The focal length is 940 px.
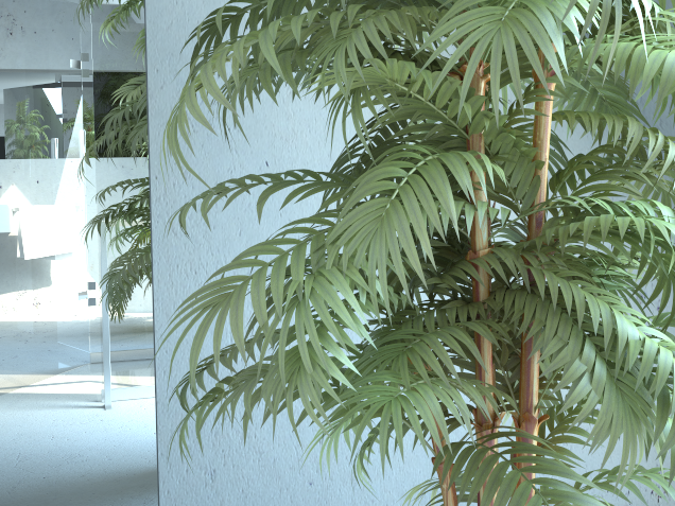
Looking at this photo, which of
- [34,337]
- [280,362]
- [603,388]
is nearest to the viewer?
[280,362]

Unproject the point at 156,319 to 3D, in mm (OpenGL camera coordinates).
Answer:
(-438, -161, -2291)

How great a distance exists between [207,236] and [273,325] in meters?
1.27

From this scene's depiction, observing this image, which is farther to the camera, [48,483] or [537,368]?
[48,483]

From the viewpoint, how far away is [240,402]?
7.77 ft

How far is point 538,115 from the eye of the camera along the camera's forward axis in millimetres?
1293

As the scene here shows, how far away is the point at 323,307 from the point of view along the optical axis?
41.8 inches

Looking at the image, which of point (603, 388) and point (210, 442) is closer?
point (603, 388)

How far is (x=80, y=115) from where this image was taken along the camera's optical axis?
2214 mm

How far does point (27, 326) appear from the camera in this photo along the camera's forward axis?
7.27 feet

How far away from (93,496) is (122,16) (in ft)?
3.79

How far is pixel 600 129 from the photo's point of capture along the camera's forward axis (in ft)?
4.70

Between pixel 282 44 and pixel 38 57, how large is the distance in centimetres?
112

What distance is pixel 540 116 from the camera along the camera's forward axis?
4.33 ft

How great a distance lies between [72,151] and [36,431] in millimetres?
665

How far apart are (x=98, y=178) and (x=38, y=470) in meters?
0.70

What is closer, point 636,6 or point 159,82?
point 636,6

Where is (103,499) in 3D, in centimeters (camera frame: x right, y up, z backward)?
(-56, -59, -230)

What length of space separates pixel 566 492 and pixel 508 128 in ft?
1.78

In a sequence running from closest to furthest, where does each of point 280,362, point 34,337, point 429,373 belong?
point 280,362 → point 429,373 → point 34,337

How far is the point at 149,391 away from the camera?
2.31 m

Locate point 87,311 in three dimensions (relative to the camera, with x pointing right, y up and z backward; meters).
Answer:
(-0.60, -0.14, -2.25)

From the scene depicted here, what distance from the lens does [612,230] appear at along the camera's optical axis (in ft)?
4.22
